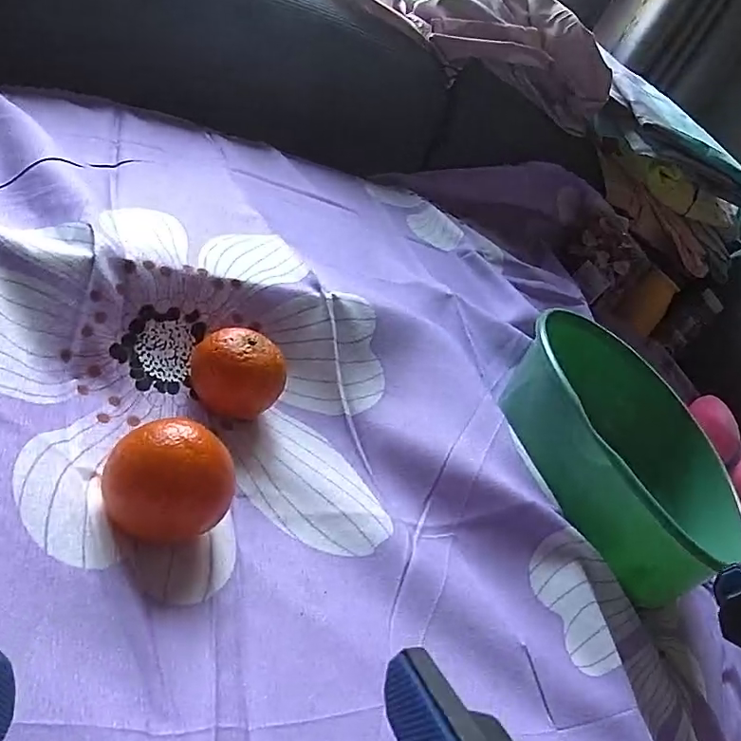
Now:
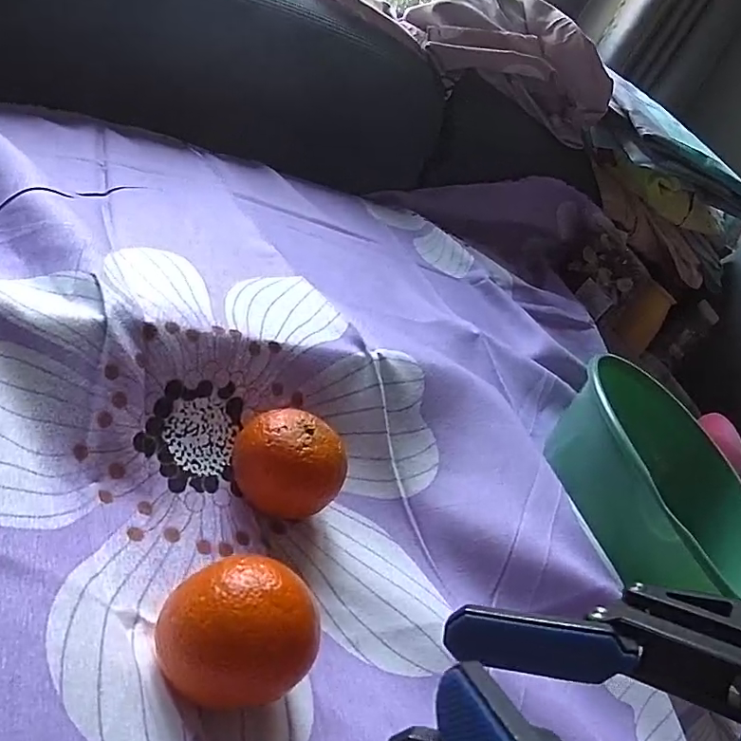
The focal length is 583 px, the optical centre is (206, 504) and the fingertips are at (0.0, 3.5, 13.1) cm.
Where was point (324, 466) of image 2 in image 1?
[262, 371]
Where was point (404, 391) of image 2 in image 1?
[354, 327]
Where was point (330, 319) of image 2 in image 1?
[294, 267]
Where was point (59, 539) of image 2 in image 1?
[38, 410]
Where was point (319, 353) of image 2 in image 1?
[276, 291]
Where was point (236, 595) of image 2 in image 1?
[165, 443]
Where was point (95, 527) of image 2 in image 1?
[70, 410]
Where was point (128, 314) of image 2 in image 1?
[112, 253]
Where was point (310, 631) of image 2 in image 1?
[227, 481]
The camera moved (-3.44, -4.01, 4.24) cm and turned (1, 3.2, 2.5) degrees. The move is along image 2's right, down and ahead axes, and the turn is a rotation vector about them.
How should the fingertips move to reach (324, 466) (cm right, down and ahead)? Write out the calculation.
In image 1: (262, 371)
Lens distortion: small
Corrected for the turn = (262, 371) rotated by (-1, -3.2, -2.5) degrees = (224, 381)
Disparity in x = 224 - 324 = -100 px
Pixels from centre = 224 - 206 = 18 px
Depth = (focal length × move right - pixels from centre × move ahead) / disparity = (583 × (-3.44) - 18 × 4.24) / (-100) = (-2005.52 - 76.32) / (-100) = -2081.84 / (-100) = 20.8 cm
Right of the camera = (x - centre x) × depth / focal length = (324 - 206) × 20.8 / 583 = 4.2 cm
Down from the camera = (y - centre y) × depth / focal length = (466 - 504) × 20.8 / 583 = -1.4 cm
Offset = (right, down, depth) - fingertips = (4.2, -1.4, 20.8) - (0.0, 3.5, 13.1) = (4.2, -4.9, 7.7) cm
Between the fingers? no
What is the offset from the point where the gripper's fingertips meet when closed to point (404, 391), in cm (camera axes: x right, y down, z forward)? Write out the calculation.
In image 1: (354, 327)
Lens distortion: small
Corrected for the turn = (354, 327) rotated by (-1, -3.2, -2.5) degrees = (312, 335)
Disparity in x = 312 - 404 = -92 px
Pixels from centre = 312 - 206 = 106 px
Depth = (focal length × move right - pixels from centre × move ahead) / disparity = (583 × (-3.44) - 106 × 4.24) / (-92) = (-2005.52 - 449.44) / (-92) = -2454.96 / (-92) = 26.7 cm
Right of the camera ≈ 9.6 cm
Down from the camera ≈ -5.5 cm
Offset = (right, down, depth) - fingertips = (9.6, -5.5, 26.7) - (0.0, 3.5, 13.1) = (9.6, -9.0, 13.6) cm
Between the fingers? no
